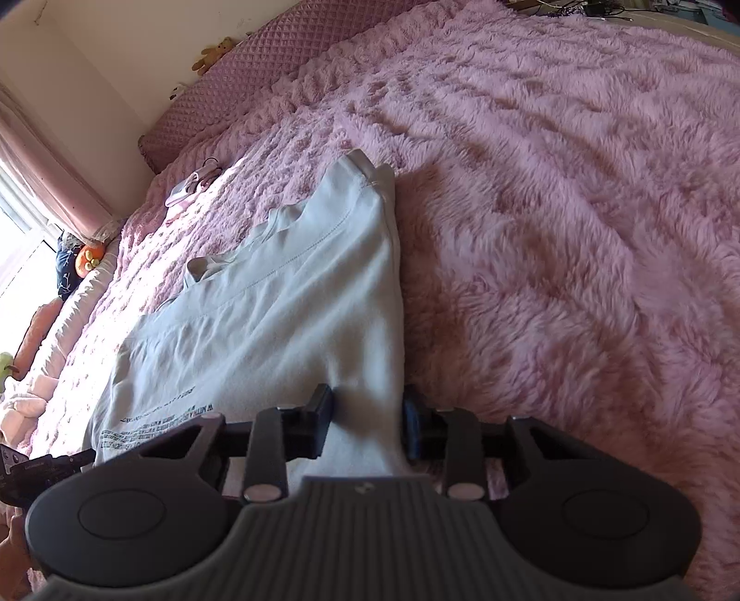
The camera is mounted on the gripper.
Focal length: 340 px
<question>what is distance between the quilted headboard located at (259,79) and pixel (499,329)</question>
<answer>205.7 centimeters</answer>
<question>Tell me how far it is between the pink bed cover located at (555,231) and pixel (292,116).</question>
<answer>132.2 centimeters</answer>
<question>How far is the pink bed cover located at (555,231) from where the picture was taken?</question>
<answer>16.4 centimeters</answer>
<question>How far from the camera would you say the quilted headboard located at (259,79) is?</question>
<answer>158.1 centimeters</answer>
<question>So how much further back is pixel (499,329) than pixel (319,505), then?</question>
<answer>9.6 centimeters</answer>
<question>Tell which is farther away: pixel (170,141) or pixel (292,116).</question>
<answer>pixel (170,141)</answer>
